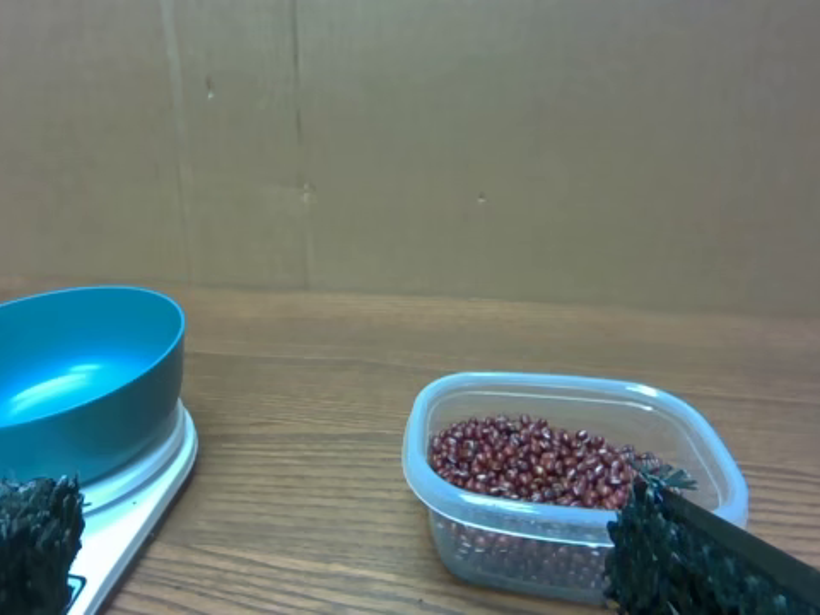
**Question:** State whether the blue bowl seen at column 29, row 393 appears left or right of the gripper.
**Answer:** left

**Question:** State whether the white scale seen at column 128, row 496 appears left or right of the gripper.
**Answer:** left

**Question:** Looking down the gripper's axis, how far ahead of the tips is the white scale? Answer in cm.
**Answer:** approximately 17.4 centimeters

**Question:** What is the remaining forward travel for the fingers to reach the blue bowl seen at column 29, row 393? Answer in cm.
**Answer:** approximately 25.2 centimeters

